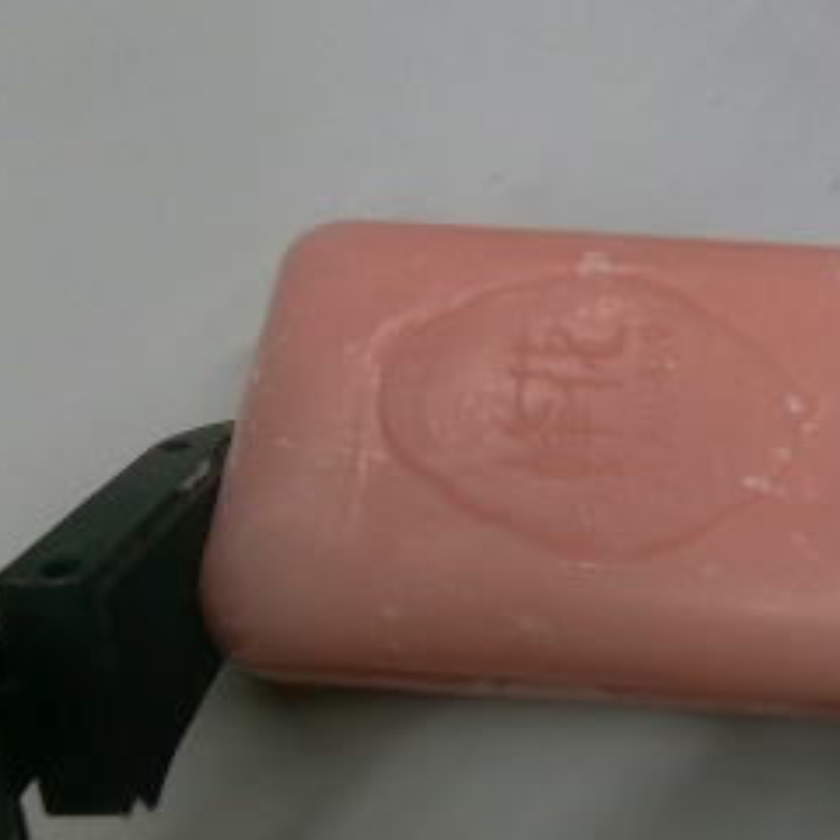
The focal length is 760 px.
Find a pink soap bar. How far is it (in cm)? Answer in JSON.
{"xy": [586, 481], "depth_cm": 7.1}
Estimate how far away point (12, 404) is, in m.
0.111
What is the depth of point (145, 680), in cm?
6.6
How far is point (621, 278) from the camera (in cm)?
8.1
